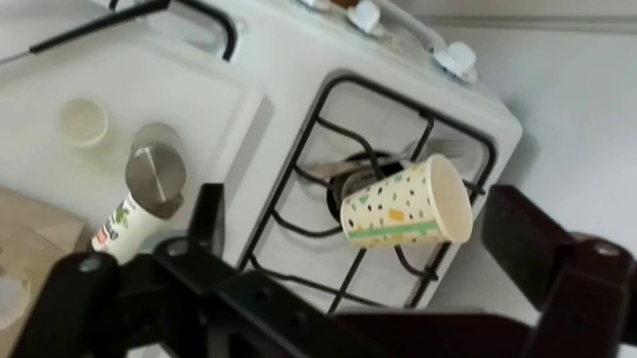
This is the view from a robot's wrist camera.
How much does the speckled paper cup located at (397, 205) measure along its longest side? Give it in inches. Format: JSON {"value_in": 5.0}
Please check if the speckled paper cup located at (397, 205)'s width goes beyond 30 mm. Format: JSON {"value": true}
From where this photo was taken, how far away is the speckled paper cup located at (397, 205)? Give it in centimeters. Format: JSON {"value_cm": 46.1}
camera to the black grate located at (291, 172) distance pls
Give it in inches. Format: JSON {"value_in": 20.7}
